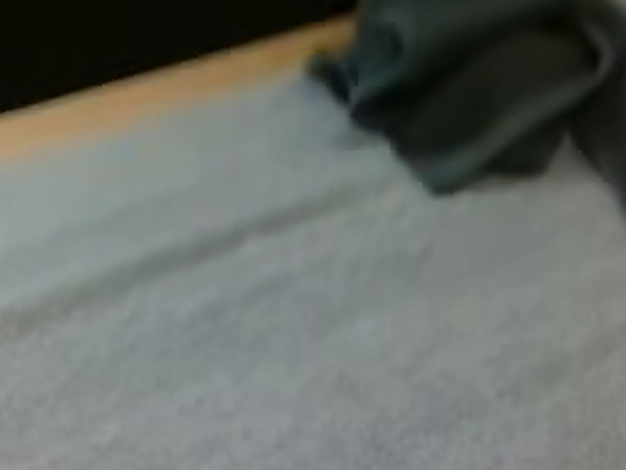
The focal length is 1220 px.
Of pixel [539, 315] and pixel [521, 27], which sits deeper in the scene? Answer in JSON. Answer: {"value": "pixel [521, 27]"}
Of pixel [269, 175] and pixel [331, 377], which sits deeper in the scene? Answer in JSON. Answer: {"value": "pixel [269, 175]"}
Of pixel [79, 453] and pixel [365, 285], which sits deeper in the scene? Answer in JSON. Answer: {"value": "pixel [365, 285]"}
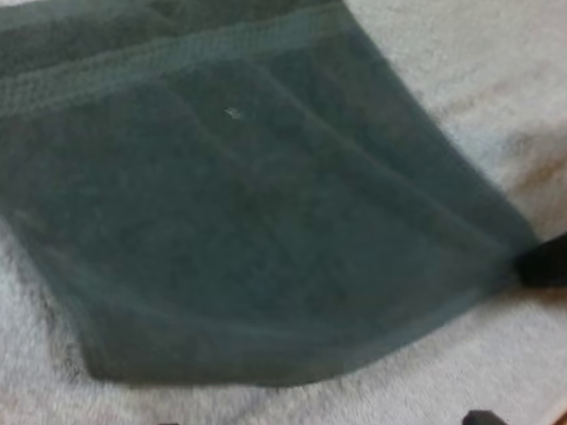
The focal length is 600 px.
Of pixel [239, 291] and pixel [358, 82], which sits deeper in the scene? Answer in JSON. Answer: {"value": "pixel [358, 82]"}
Of pixel [60, 370] and pixel [463, 303], which sits deeper in the scene? Answer in JSON. Answer: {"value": "pixel [463, 303]"}
